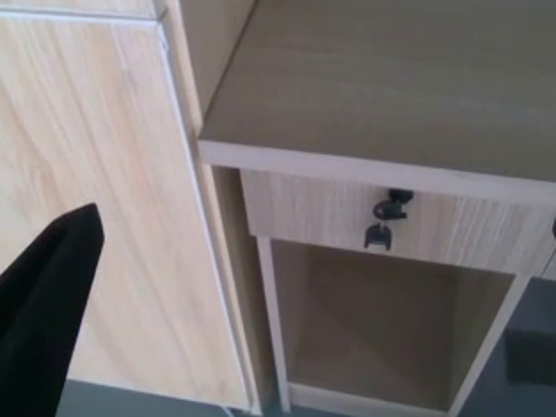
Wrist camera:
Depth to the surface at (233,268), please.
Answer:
Around 65.6 centimeters.
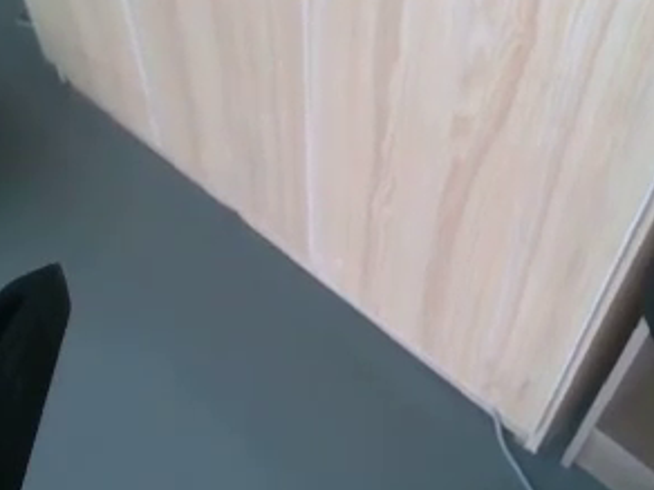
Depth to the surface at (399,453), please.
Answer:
Around 112.5 centimeters.
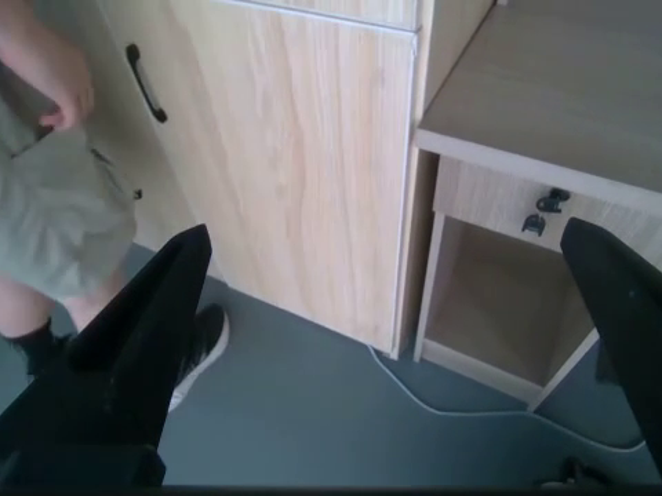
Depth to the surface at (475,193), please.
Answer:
Around 56.5 centimeters.
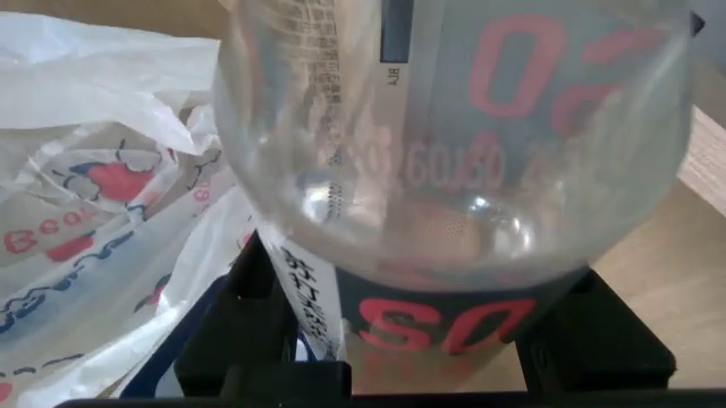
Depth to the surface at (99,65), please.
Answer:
Around 22.5 centimeters.
